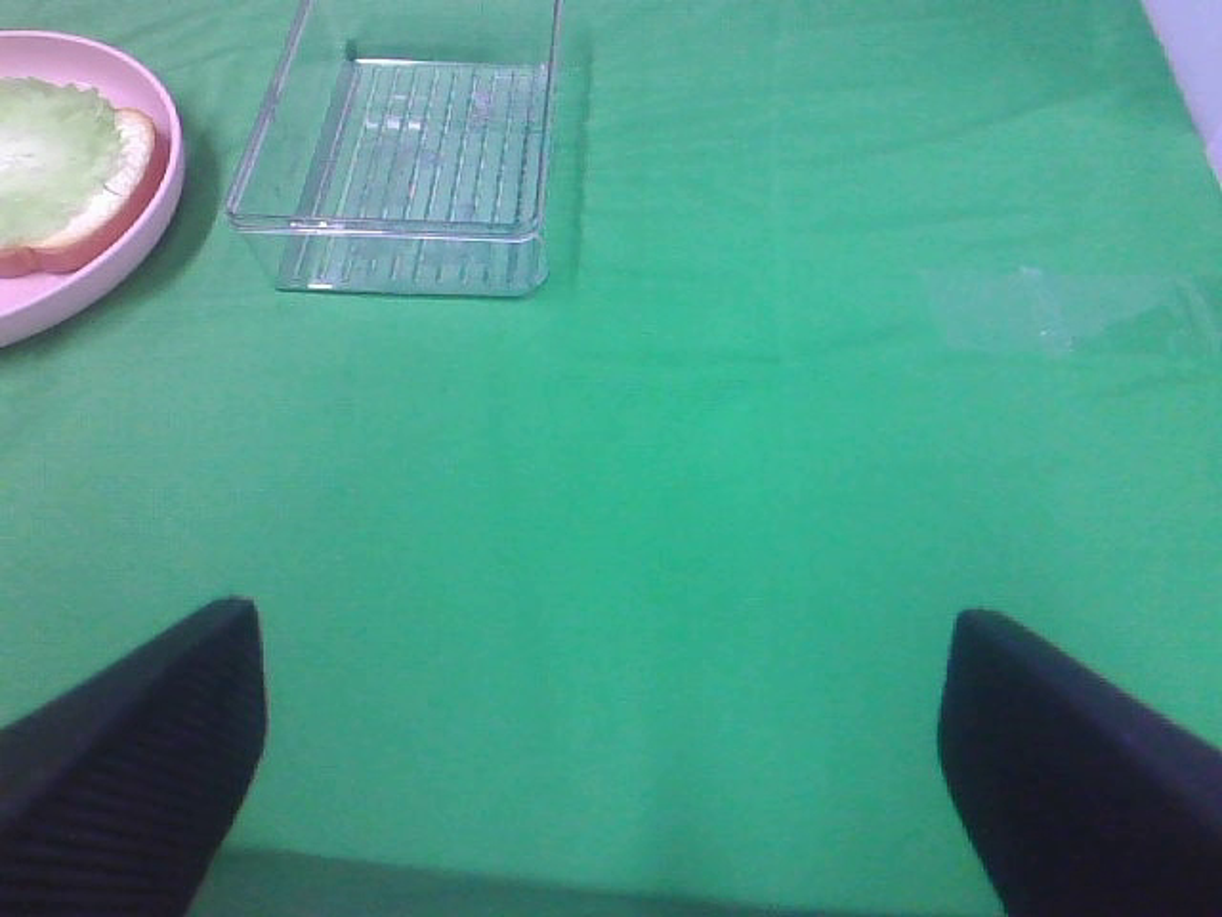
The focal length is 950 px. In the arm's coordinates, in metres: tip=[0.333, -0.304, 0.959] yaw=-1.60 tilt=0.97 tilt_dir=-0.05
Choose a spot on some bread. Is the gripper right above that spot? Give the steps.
Bread: pixel (104, 218)
Spot straight below the gripper: (573, 915)
Error right in the image ≈ -0.211 m
Error up in the image ≈ 0.274 m
Image right, in the arm's axes = (cos(yaw), sin(yaw)) = (cos(-1.60), sin(-1.60)) = (-0.029, -1.000)
Image up, in the arm's axes = (-sin(yaw), cos(yaw)) = (1.000, -0.029)
Move = error right × image right + error up × image up = -0.211 × (-0.029, -1.000) + 0.274 × (1.000, -0.029) = (0.280, 0.203) m
New position = tip + move = (0.333, -0.304) + (0.280, 0.203) = (0.613, -0.101) m
Length of the move = √(0.280² + 0.203²) = 0.346 m
Lined up (within 0.02 m)? 0.346 ≥ 0.02, so no
